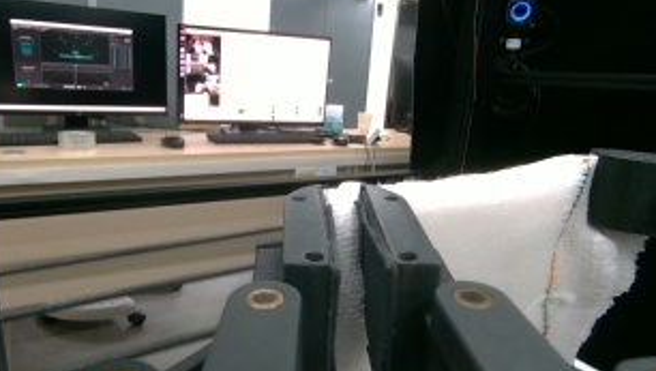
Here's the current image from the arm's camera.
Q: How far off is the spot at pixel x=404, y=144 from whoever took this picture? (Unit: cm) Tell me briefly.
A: The camera is separated from the spot at pixel x=404, y=144 by 191.4 centimeters.
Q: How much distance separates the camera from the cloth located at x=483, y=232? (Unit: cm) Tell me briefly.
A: Looking through the camera, the cloth located at x=483, y=232 is about 13.0 centimeters away.
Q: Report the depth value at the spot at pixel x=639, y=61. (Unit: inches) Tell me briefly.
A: From the viewpoint of this photo, the spot at pixel x=639, y=61 is 49.8 inches away.
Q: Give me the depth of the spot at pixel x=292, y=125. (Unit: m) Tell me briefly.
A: From the lens, the spot at pixel x=292, y=125 is about 1.926 meters away.
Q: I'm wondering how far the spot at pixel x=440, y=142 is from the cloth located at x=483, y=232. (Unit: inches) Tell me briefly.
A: distance from the cloth located at x=483, y=232 to the spot at pixel x=440, y=142 is roughly 58.6 inches
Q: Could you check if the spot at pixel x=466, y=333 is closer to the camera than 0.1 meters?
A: yes
